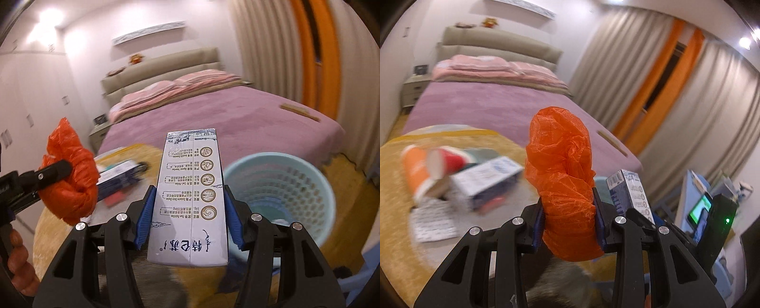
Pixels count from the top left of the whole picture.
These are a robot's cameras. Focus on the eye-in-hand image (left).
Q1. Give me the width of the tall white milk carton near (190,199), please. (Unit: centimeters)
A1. ~5.3 cm

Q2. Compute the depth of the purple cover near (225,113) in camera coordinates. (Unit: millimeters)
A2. ~982 mm

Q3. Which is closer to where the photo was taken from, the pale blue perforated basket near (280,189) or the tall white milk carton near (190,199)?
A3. The tall white milk carton

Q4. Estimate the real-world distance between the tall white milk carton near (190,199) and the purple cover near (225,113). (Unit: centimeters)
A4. ~96.5 cm

